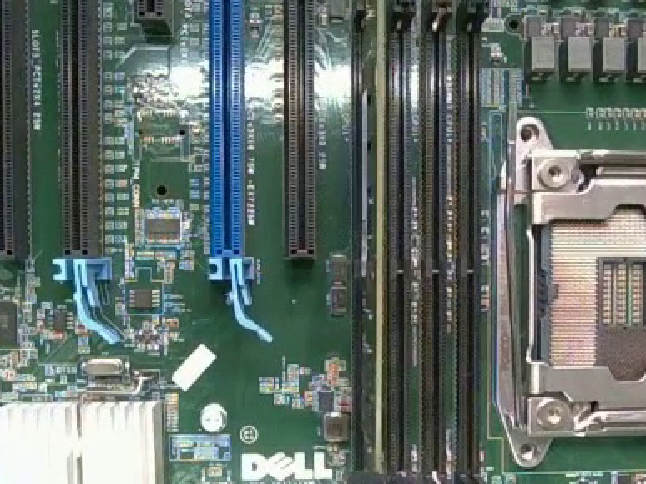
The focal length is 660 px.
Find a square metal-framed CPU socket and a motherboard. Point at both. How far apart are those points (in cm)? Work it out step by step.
Square metal-framed CPU socket: pixel (618, 242), depth ≈ 19.3 cm
Motherboard: pixel (341, 179), depth ≈ 19.0 cm
Gap in the image plane ≈ 8.3 cm
Depth gap = 19.3 - 19.0 = 0.3 cm
Straight-line distance = √(gap in the image plane² + depth gap²) = √(8.3² + 0.3²) = 8.3 cm
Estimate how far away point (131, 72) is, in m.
0.19
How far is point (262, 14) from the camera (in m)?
0.19
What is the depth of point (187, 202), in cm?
18.8
